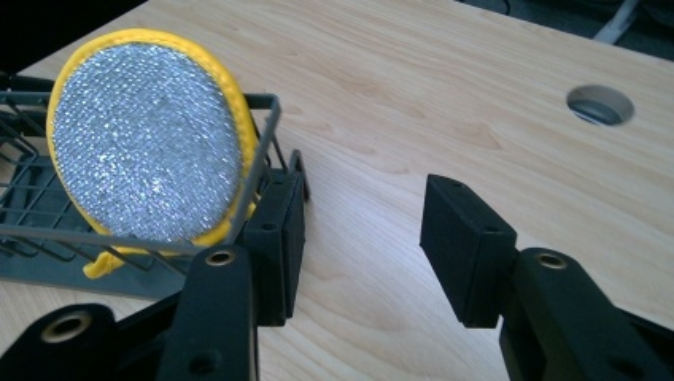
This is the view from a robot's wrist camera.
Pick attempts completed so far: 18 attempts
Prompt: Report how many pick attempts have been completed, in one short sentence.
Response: 18 attempts have been completed.

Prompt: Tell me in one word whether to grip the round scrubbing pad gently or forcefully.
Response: Gently

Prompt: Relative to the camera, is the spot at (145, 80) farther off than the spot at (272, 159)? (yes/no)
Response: no

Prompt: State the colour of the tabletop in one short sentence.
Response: The tabletop is a light wood colour.

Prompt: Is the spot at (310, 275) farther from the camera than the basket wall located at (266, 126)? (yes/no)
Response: yes

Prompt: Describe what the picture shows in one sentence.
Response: A black two-fingered gripper is over a light wooden table, next to a dark wire basket holding a round silver pad with a yellow edge.

